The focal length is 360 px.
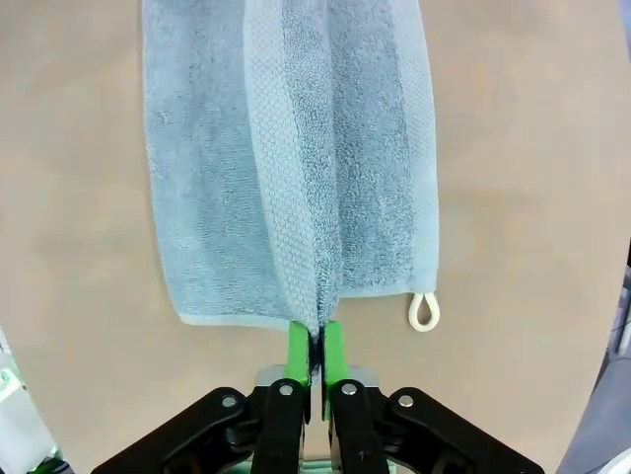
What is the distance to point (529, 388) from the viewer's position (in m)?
0.266

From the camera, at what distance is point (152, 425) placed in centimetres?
26.8

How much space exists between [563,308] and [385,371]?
0.526ft

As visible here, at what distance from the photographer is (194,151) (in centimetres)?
20.9

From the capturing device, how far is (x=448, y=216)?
22.4cm

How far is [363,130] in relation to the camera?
0.207 m

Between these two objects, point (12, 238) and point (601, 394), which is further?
point (601, 394)

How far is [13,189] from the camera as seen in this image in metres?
0.211

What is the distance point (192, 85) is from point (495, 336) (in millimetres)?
279

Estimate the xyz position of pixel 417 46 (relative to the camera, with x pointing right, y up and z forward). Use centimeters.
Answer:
(6.3, 12.4, 19.5)

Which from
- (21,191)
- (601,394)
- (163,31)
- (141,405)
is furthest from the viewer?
(601,394)

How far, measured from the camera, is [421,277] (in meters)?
0.233

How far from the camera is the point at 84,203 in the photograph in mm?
217

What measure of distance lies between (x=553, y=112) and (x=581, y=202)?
0.242 ft

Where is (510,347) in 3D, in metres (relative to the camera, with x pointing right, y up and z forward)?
(0.156, -0.083, 0.252)

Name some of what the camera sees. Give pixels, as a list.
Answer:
- towel (287, 148)

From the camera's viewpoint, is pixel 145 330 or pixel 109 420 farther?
pixel 109 420

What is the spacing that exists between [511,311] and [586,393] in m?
0.173
